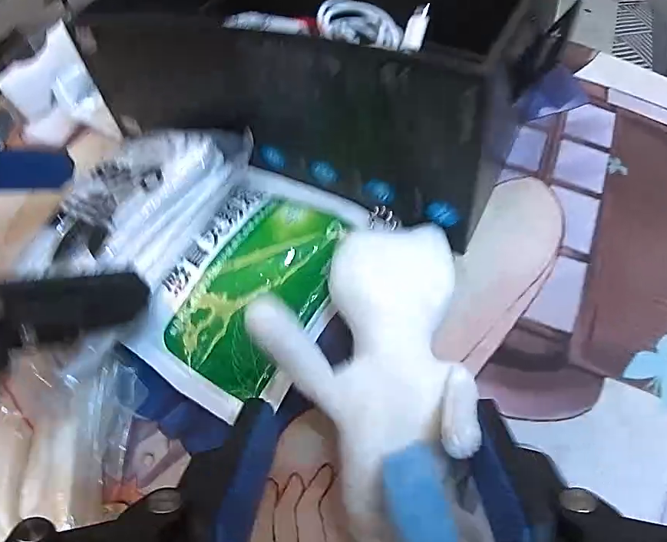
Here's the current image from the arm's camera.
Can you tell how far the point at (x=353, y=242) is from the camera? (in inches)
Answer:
Approx. 5.6 inches
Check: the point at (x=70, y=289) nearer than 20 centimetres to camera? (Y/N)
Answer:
Y
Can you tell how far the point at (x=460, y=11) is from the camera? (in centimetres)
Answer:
Approx. 19.3 centimetres
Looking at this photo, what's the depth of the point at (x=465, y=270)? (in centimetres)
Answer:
Approx. 15.5 centimetres
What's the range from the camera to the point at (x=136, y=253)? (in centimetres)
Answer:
Approx. 14.2 centimetres
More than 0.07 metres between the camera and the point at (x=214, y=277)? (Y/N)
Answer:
Y
